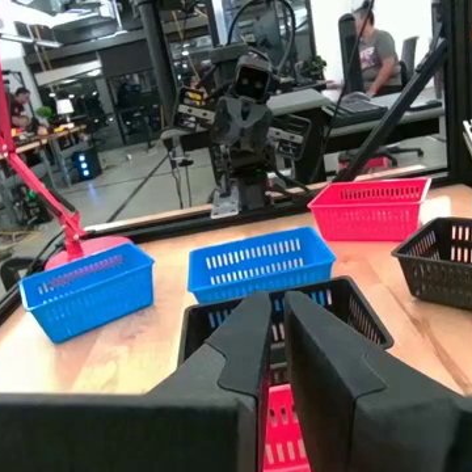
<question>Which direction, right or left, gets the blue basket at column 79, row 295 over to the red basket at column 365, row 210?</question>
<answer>right</answer>
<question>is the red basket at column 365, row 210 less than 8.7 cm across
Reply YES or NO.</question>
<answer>NO</answer>
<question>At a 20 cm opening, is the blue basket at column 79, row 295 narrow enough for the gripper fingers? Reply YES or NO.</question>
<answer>YES</answer>
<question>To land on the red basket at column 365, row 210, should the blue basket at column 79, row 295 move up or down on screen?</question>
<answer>up</answer>
